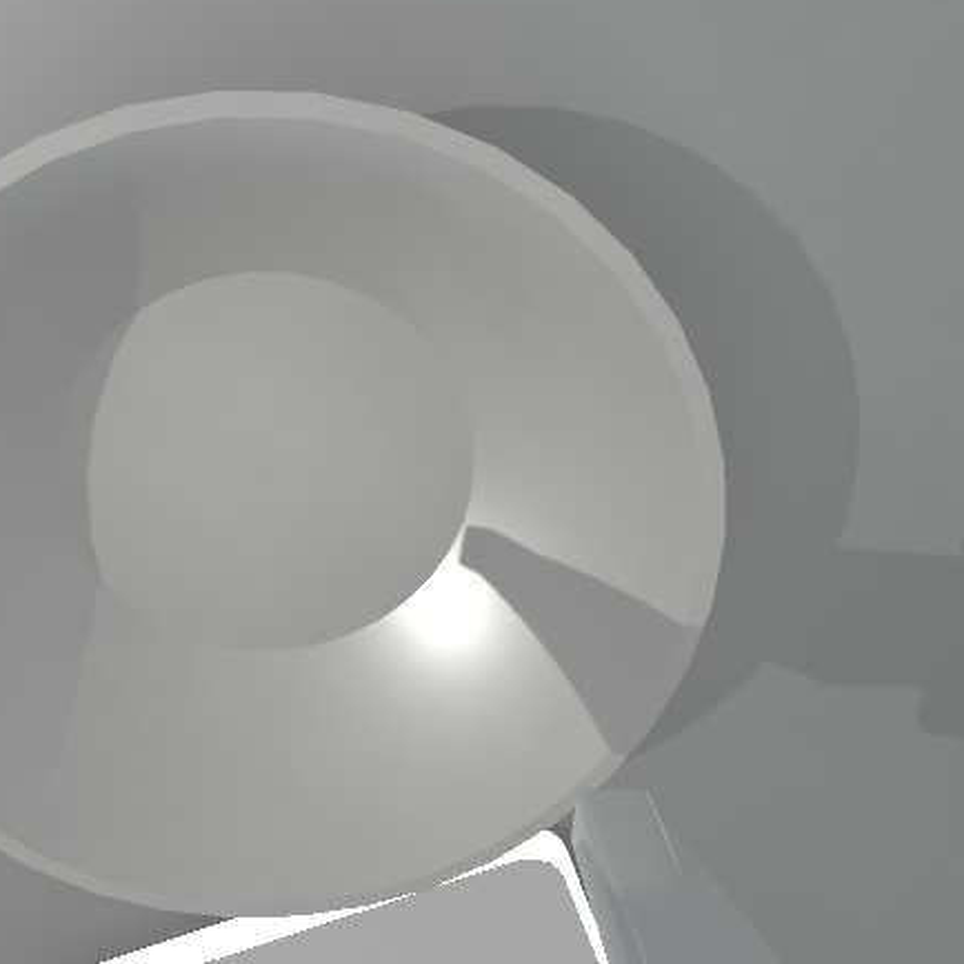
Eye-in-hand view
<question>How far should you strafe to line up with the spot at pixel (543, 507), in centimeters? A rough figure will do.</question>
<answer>That's 5 centimeters to the right.</answer>
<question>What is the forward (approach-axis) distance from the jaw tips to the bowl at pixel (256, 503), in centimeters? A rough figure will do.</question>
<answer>Still 8 centimeters.</answer>
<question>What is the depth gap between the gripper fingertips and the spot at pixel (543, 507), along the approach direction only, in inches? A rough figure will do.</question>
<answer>3 inches in the pointing direction.</answer>
